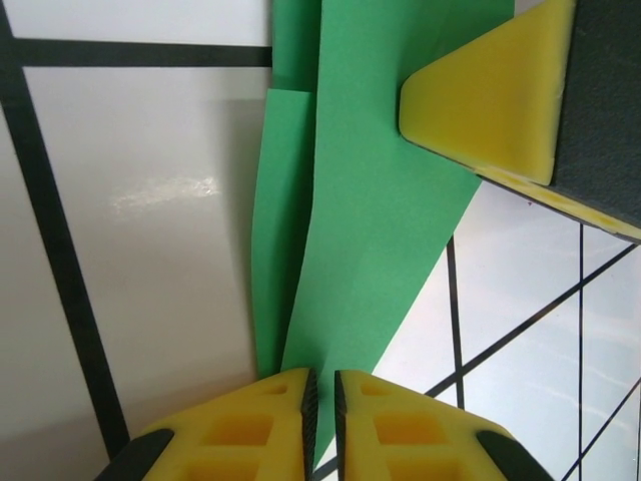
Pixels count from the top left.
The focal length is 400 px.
Robot, how far forward along the tool axis is the green paper at (283, 189) from your fingertips (cm)? Reply in plain English. The axial distance from the jaws to the green paper at (283, 189) is 1.3 cm.
How far left or right should I steer the arm to line up with the green paper at (283, 189) (cm)? Reply in plain English. I need to move sideways to line up with the green paper at (283, 189), and the move is 0.9 cm to the left.
